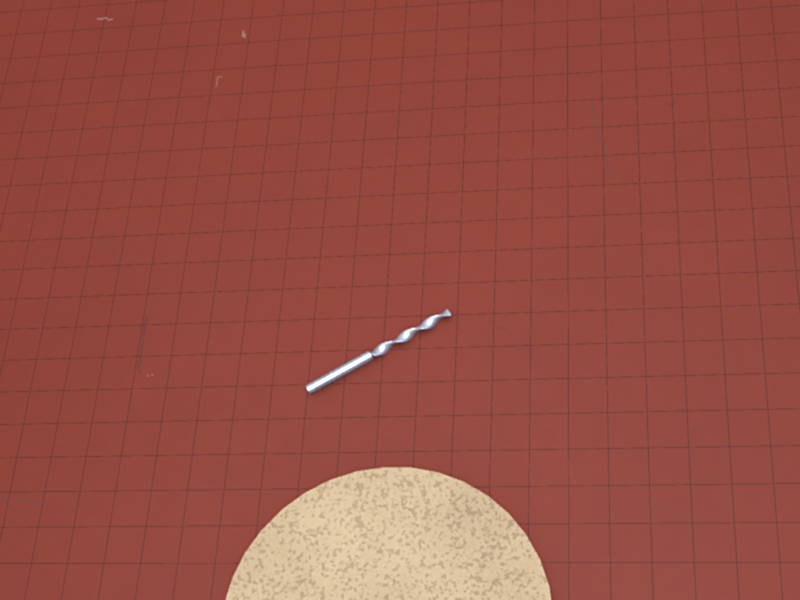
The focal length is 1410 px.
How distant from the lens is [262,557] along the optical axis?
42.3 centimetres

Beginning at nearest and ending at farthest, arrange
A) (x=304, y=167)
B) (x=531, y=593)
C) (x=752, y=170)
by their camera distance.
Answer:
(x=531, y=593), (x=752, y=170), (x=304, y=167)

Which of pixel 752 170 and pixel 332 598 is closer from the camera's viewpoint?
pixel 332 598

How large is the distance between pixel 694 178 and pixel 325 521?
16.6 cm

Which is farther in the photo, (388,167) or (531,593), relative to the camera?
(388,167)

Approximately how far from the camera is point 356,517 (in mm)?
424

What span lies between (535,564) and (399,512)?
0.044 meters

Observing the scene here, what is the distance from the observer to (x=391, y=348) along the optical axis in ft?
1.490

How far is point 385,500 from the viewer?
425 millimetres

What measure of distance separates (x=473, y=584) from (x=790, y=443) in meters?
0.103

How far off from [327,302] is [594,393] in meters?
0.094

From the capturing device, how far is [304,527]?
42.6 centimetres

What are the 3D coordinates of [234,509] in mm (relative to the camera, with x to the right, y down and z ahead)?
(-51, 65, 437)

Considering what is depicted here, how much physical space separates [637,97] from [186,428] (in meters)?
0.190

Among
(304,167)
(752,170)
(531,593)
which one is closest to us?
(531,593)

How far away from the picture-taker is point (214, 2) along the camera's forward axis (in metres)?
0.542

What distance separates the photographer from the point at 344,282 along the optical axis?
470 millimetres

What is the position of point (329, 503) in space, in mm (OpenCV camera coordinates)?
(-21, 62, 428)

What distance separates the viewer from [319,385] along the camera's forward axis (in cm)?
44.9

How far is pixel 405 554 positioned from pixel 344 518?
0.022 metres

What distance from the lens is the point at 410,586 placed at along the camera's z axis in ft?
1.349

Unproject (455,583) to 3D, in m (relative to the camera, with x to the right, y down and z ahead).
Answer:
(0.016, 0.082, 0.409)

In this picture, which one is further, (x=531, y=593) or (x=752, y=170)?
(x=752, y=170)
